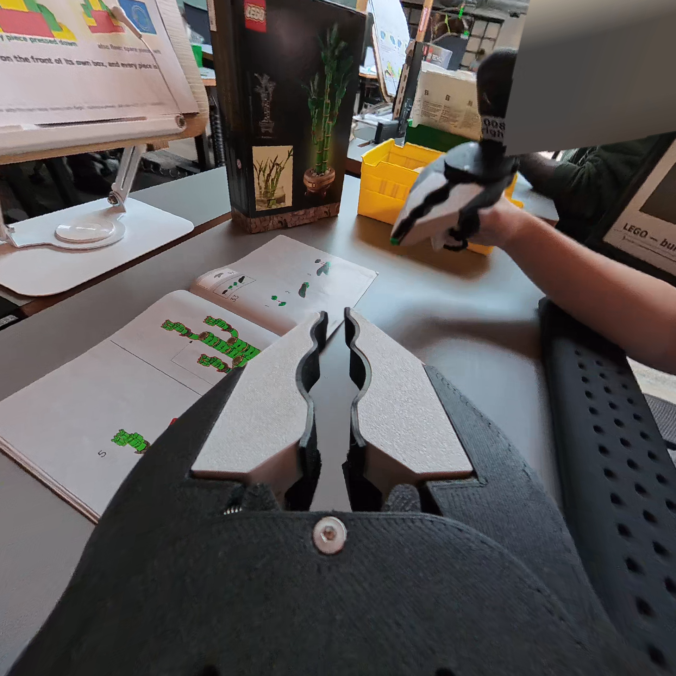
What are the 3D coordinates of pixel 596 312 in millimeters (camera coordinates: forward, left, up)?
(339, -309, 31)

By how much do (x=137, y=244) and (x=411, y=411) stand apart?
0.439 metres

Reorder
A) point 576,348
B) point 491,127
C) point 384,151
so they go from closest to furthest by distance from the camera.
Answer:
point 491,127 < point 576,348 < point 384,151

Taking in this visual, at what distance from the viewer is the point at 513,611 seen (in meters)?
0.042

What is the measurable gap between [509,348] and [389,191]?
34.4 centimetres

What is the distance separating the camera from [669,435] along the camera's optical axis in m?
0.417

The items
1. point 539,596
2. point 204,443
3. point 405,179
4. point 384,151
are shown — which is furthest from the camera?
point 384,151

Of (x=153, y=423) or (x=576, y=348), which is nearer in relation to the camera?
(x=153, y=423)

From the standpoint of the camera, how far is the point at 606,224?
1.877 ft

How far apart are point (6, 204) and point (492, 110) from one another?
2547 mm

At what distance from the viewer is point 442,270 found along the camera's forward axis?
18.32 inches

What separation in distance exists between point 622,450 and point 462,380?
13.8 centimetres

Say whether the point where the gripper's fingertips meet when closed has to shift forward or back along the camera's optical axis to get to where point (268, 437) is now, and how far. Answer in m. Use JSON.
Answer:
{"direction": "back", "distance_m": 0.081}

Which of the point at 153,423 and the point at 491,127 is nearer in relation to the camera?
the point at 153,423

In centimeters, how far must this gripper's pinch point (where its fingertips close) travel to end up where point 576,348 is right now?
34.0

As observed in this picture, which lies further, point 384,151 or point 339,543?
point 384,151

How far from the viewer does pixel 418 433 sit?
0.238 ft

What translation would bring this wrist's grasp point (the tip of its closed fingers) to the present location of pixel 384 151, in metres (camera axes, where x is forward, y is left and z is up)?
(0.457, -0.100, 0.386)

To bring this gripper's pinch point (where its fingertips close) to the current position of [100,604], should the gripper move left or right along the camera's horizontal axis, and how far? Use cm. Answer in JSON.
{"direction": "left", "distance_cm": 3.5}

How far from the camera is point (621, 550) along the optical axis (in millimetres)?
190

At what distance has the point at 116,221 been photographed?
400 mm

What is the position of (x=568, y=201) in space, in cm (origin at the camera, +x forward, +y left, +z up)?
(79.4, -64.4, 38.3)

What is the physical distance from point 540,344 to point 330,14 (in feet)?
1.587

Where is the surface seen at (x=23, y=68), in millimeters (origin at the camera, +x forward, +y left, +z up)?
(227, 252, 215)

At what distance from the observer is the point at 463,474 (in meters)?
0.064

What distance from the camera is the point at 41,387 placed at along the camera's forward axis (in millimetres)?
228

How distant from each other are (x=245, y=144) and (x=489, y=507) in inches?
17.59
